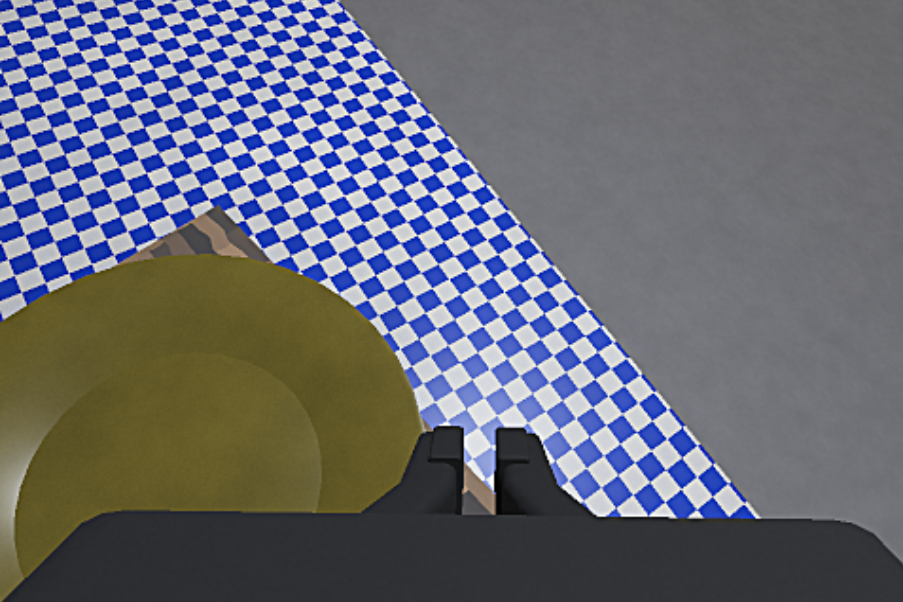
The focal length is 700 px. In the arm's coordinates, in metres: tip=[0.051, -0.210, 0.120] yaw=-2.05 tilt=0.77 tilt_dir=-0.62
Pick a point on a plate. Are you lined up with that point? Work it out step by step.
Plate: at (192, 400)
Spot straight below the gripper: (427, 573)
Gap right in the picture: about -0.108 m
Gap up in the picture: about 0.067 m
Picture right, in the arm's axes = (cos(yaw), sin(yaw)) = (cos(-2.05), sin(-2.05)) = (-0.461, -0.887)
Picture up, in the arm's axes = (-sin(yaw), cos(yaw)) = (0.887, -0.461)
Move = gap right * picture right + gap up * picture up = -0.108 * (-0.461, -0.887) + 0.067 * (0.887, -0.461) = (0.109, 0.065) m
Goal = tip + move = (0.051, -0.210) + (0.109, 0.065) = (0.160, -0.145) m
Length of the move = sqrt(0.109^2 + 0.065^2) = 0.127 m
Lined up (within 0.02 m)? 0.127 >= 0.02, so no
